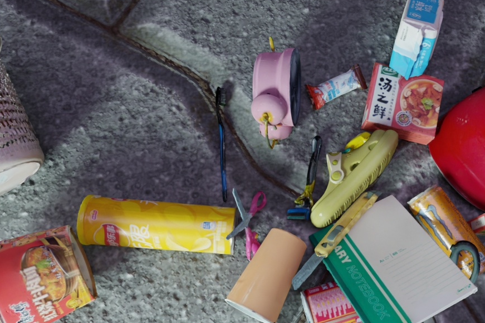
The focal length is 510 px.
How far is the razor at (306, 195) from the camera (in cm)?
79.4
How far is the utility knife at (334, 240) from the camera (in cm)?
75.2
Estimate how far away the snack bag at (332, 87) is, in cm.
83.4
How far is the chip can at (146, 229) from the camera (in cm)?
72.9
